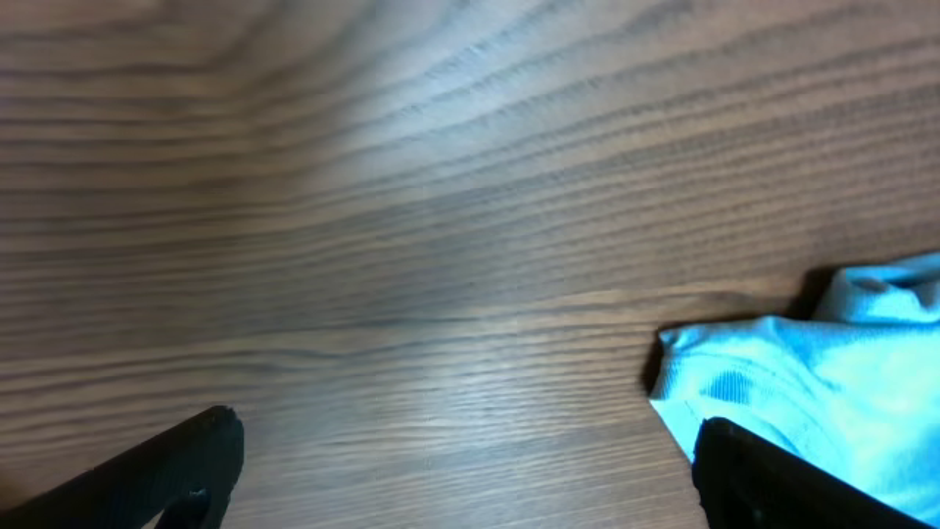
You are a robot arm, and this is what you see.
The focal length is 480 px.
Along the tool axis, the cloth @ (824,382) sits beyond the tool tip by 123 millimeters.
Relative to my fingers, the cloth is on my right.
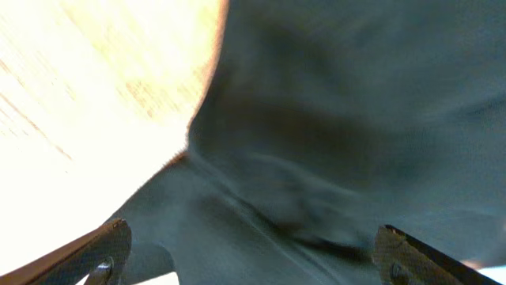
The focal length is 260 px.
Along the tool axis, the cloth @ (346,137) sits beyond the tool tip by 66 millimeters.
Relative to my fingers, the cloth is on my right.
